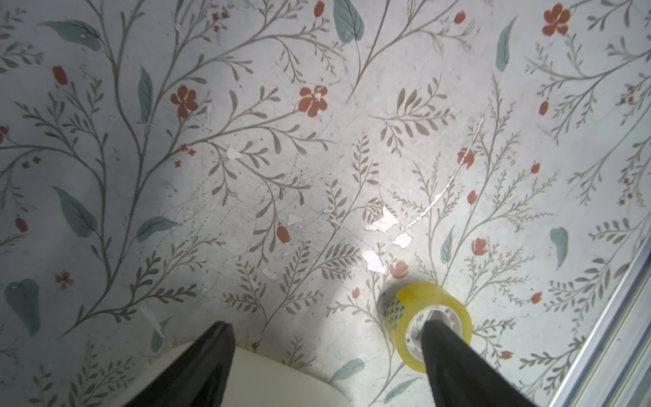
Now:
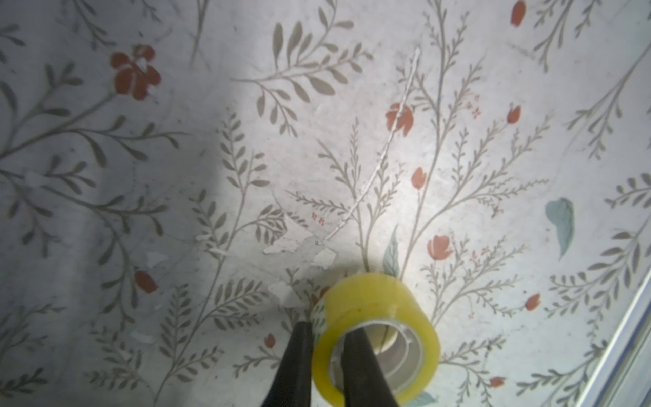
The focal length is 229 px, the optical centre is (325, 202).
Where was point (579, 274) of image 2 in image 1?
[569, 283]
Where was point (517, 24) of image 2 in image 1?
[542, 114]
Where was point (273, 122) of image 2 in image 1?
[388, 145]
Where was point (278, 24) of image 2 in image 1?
[403, 89]
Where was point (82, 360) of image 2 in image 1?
[225, 283]
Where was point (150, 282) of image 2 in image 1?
[286, 235]
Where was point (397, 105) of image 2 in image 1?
[465, 149]
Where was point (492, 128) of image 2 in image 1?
[521, 173]
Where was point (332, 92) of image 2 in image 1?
[427, 133]
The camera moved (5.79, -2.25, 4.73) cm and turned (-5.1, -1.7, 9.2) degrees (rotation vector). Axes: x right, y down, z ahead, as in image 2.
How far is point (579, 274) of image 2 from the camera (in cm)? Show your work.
In image 1: (569, 283)
Lens distortion: small
Without the rotation = (569, 283) rotated by (5.1, 1.7, -9.2) degrees = (587, 222)
Disparity in y = 222 − 274 = -52 px
Pixels from centre = 222 − 202 = 20 px
Depth = (focal length × move down − pixels from centre × move ahead) / disparity = (229 × (-2.25) − 20 × 4.73) / (-52) = (-515.25 − 94.6) / (-52) = -609.85 / (-52) = 11.7 cm
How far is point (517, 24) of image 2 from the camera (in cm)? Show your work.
In image 1: (542, 114)
Lens distortion: small, but non-square pixels can throw off triangulation
Depth by eye ≈ 9.1 cm
